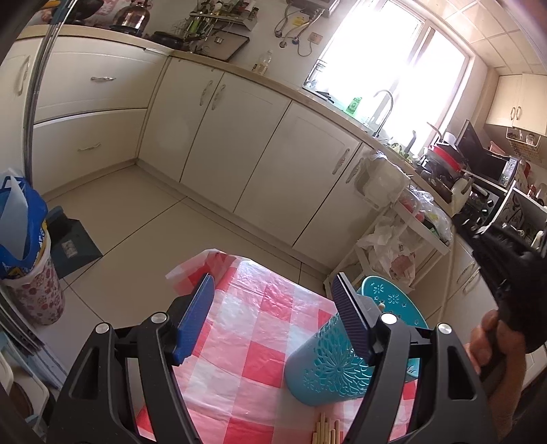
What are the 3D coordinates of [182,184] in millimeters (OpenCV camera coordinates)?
(-534, -226, 1158)

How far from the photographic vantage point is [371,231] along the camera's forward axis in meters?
0.94

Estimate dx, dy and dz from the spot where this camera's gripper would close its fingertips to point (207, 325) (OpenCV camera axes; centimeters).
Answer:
(-8.4, 9.9, 11.1)

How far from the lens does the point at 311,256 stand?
120.3 cm

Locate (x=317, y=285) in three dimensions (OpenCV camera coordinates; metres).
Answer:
(0.262, 0.362, 1.162)

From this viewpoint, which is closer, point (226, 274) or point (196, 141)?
point (226, 274)

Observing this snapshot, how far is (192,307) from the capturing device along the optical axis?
3.37 inches

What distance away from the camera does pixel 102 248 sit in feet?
2.10

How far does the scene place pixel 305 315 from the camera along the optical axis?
34.3 cm

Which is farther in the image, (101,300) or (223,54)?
(223,54)

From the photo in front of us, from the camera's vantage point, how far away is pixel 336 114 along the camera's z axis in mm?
838

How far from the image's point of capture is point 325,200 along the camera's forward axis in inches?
40.79

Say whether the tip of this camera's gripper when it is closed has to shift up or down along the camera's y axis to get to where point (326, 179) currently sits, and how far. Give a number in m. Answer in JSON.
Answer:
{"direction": "up", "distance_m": 0.242}

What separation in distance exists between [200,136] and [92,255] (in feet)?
2.59

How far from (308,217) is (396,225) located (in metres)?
0.46

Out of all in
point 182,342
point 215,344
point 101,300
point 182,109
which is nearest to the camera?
point 182,342

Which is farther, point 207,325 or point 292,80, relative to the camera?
point 292,80

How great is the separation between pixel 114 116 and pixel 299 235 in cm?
119.8

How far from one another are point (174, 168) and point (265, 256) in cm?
73.8

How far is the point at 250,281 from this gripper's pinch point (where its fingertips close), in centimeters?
22.5

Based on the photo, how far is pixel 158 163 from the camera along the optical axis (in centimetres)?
112.1

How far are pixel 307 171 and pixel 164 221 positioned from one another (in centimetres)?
74.6

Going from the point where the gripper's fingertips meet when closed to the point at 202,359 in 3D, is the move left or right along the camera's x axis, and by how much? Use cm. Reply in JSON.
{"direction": "left", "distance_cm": 8.1}

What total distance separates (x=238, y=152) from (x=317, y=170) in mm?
401

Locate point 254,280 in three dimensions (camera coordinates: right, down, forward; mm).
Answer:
(-29, 100, 351)

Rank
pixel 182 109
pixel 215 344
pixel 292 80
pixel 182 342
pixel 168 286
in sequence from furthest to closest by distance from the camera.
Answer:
pixel 292 80 → pixel 182 109 → pixel 168 286 → pixel 215 344 → pixel 182 342

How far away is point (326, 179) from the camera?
98.8 centimetres
